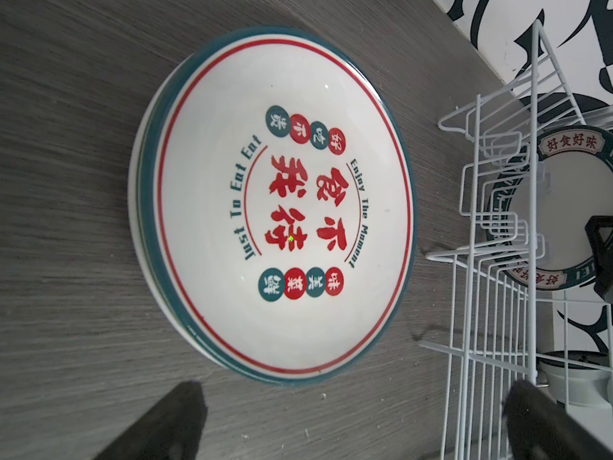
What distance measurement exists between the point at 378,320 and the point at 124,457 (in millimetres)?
181

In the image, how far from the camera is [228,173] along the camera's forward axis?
192 millimetres

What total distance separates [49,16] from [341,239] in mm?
189

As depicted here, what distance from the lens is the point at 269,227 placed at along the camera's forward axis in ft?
0.673

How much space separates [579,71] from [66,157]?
73.9 cm

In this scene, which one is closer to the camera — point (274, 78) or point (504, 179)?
point (274, 78)

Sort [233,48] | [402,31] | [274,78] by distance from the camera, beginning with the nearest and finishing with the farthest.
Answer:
[233,48] < [274,78] < [402,31]

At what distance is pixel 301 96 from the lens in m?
0.224

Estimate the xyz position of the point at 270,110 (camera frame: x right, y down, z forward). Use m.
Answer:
(-0.022, -0.072, 0.211)

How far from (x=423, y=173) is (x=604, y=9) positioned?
379 millimetres

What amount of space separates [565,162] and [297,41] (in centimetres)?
33.2

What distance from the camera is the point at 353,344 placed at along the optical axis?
219 mm

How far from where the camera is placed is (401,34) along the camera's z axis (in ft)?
1.090

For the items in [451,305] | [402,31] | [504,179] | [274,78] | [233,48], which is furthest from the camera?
[504,179]

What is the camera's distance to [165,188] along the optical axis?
0.532ft

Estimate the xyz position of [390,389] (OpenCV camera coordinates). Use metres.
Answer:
(0.077, 0.133, 0.289)

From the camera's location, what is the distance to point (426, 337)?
326 millimetres

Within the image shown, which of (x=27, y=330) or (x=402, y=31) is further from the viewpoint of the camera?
(x=402, y=31)

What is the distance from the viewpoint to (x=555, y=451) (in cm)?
6.3

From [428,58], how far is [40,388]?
414mm

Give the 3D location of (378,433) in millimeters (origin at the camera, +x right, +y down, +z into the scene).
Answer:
(63, 162, 276)

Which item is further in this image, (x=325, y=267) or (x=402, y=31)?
(x=402, y=31)

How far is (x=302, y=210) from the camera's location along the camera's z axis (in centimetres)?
22.0
